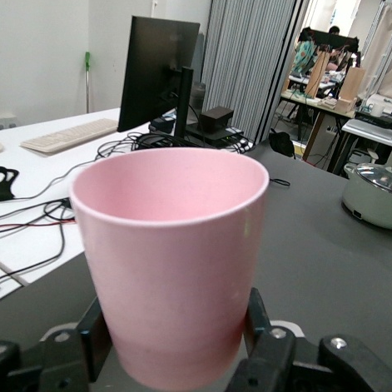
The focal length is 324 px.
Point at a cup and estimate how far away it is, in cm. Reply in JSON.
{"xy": [174, 243], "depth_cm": 8.6}
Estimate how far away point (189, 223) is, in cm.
8.4
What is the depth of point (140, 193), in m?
0.146
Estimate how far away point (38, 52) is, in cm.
217.7
